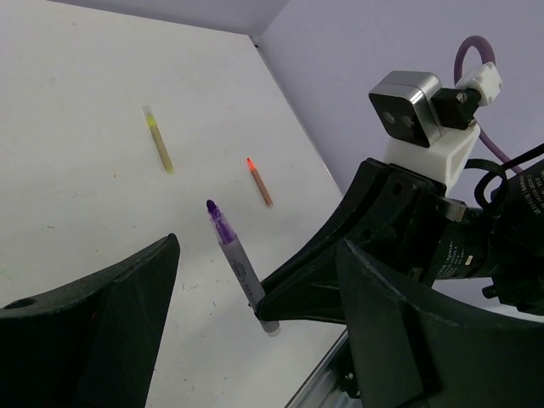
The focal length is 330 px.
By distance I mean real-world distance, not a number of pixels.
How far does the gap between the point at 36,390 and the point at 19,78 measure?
0.491m

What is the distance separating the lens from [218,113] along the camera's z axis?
2.129 feet

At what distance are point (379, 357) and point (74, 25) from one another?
62.3 centimetres

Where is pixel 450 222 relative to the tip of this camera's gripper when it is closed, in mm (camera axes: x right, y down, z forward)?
(109, -8, 41)

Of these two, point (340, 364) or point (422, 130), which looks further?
point (340, 364)

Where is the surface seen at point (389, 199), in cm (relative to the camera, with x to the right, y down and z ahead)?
(7.1, -0.4, 19.9)

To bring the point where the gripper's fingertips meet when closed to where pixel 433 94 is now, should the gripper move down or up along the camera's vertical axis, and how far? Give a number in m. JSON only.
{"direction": "up", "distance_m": 0.081}

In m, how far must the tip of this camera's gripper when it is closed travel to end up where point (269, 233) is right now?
0.455

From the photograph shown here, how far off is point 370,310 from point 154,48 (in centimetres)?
64.2

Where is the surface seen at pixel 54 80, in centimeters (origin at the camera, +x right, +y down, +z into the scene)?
(-29.6, -17.3, 45.1)

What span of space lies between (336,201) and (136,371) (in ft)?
2.378

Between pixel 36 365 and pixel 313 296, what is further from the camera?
pixel 313 296

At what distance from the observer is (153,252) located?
120 mm

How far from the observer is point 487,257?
235mm

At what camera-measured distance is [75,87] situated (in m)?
0.467

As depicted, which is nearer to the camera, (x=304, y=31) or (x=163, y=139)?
(x=163, y=139)

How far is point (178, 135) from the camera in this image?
21.93 inches

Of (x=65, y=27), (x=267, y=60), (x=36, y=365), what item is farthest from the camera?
(x=267, y=60)

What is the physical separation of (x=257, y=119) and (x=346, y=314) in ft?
2.104

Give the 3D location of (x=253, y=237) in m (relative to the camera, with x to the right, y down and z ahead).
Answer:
(-0.029, 0.054, 0.574)

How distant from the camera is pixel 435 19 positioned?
0.658 m

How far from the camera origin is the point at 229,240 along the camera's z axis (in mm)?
177

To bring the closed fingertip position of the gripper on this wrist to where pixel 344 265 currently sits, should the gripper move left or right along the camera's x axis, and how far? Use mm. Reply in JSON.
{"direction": "right", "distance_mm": 36}

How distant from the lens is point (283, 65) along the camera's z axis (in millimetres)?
891

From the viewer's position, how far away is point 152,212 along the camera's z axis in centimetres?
46.6

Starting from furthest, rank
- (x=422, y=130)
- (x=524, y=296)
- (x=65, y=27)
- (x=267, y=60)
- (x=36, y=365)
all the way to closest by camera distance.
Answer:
(x=267, y=60)
(x=65, y=27)
(x=524, y=296)
(x=422, y=130)
(x=36, y=365)

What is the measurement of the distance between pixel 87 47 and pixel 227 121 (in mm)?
260
